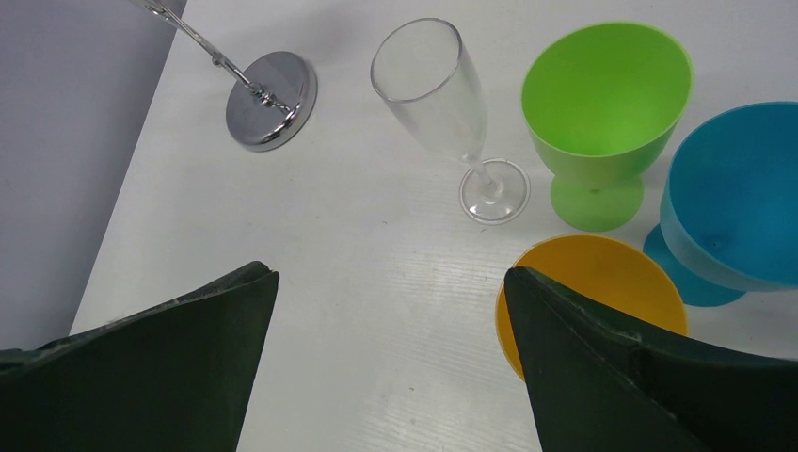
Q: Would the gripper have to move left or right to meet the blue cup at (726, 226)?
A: right
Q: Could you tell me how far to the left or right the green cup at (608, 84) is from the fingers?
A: right 134 mm
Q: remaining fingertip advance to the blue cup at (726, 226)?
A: ~84 mm
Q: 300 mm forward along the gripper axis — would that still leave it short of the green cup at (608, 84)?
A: nope
